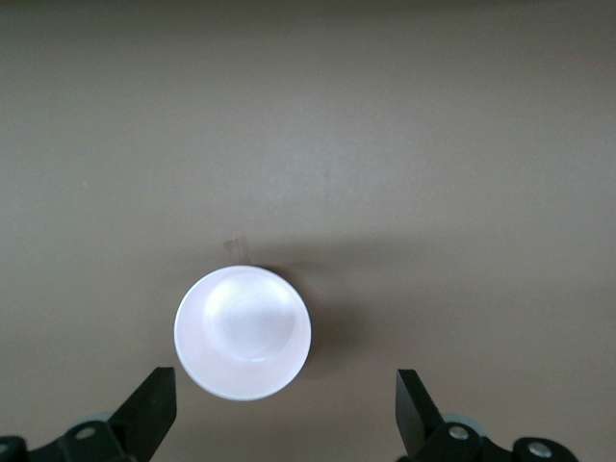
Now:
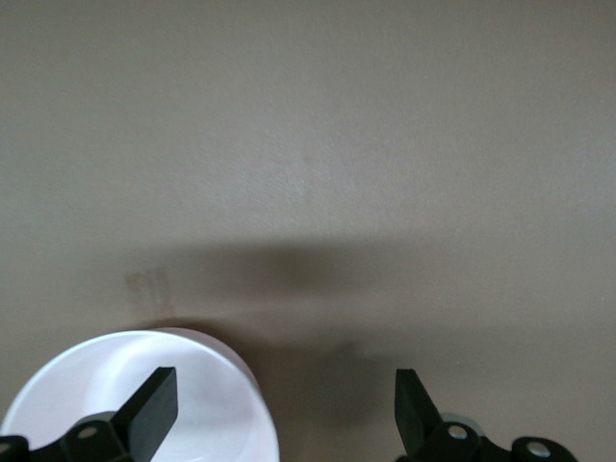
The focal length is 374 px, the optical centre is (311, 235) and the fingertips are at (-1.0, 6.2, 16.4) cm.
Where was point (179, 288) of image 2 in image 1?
[253, 248]
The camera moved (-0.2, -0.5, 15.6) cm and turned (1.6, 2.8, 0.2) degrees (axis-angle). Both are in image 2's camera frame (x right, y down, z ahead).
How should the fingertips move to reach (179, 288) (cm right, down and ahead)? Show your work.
Same point in image 1: (253, 248)
Lens distortion: small
Without the rotation = (253, 248) rotated by (-1.6, -2.8, -0.2) degrees = (234, 259)
Parallax in x = 234 - 179 = 55 px
Pixels from centre = 234 - 311 = -77 px
Depth = (focal length · move right - pixels from centre · move ahead) / parallax = (374 · (-0.2) - (-77) · 15.6) / 55 = (-74.8 - (-1201.2)) / 55 = 1126.4 / 55 = 20.5 cm
Right of the camera = (x - centre x) · depth / focal length = (179 - 311) · 20.5 / 374 = -7.2 cm
Down from the camera = (y - centre y) · depth / focal length = (288 - 235) · 20.5 / 374 = 2.9 cm
Offset = (right, down, depth) - fingertips = (-7.2, 2.9, 20.5) - (-1.0, 6.2, 16.4) = (-6.2, -3.3, 4.1) cm
If I closed now, would that point be between the fingertips? no
